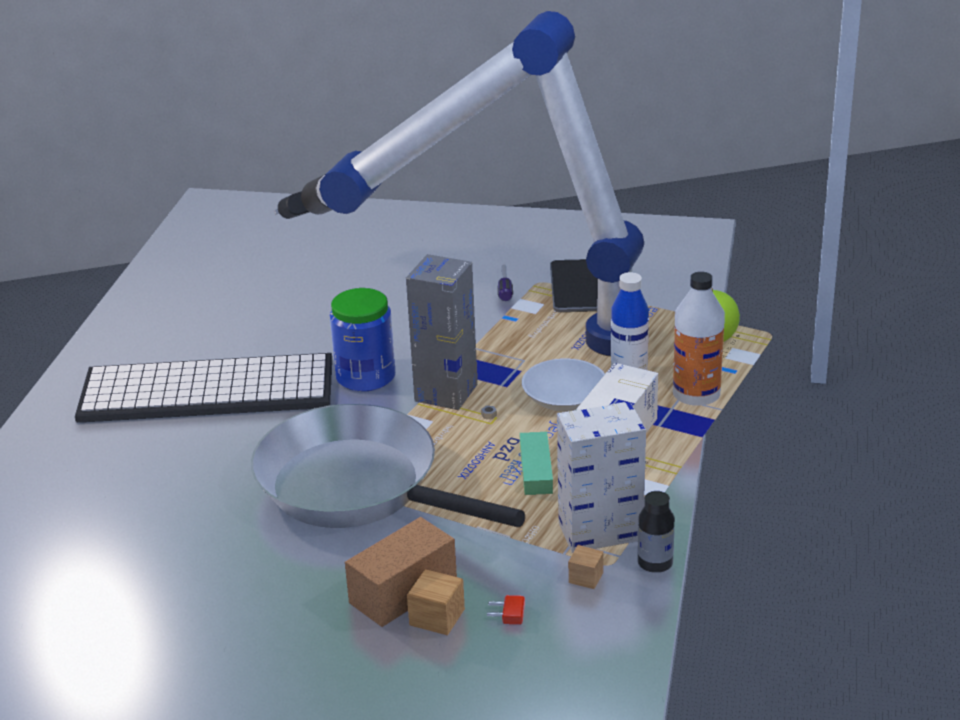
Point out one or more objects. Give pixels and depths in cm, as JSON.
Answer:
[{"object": "cube", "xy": [585, 567], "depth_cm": 191.0}, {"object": "block", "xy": [536, 463], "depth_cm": 210.3}]

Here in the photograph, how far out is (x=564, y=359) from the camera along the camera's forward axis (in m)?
2.300

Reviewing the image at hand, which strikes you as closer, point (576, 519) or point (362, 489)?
point (576, 519)

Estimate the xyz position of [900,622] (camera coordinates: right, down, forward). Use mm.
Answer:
(819, 511, 3130)

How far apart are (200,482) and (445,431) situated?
33.9 cm

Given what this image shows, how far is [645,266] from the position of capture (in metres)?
2.585

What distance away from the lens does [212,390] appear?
90.20 inches

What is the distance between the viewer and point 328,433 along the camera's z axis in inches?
86.36

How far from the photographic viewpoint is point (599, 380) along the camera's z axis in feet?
7.437

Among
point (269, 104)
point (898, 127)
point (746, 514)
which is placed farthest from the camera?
point (898, 127)

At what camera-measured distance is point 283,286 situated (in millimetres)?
2573

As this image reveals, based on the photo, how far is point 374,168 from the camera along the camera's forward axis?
224.3cm

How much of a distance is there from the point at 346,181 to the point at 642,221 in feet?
2.182

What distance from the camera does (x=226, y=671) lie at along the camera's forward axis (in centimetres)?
182.5

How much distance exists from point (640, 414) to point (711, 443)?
5.069ft

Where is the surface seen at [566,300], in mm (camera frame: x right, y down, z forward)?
(134, -92, 2486)

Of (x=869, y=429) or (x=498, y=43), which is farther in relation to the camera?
(x=498, y=43)

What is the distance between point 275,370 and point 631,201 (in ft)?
8.291
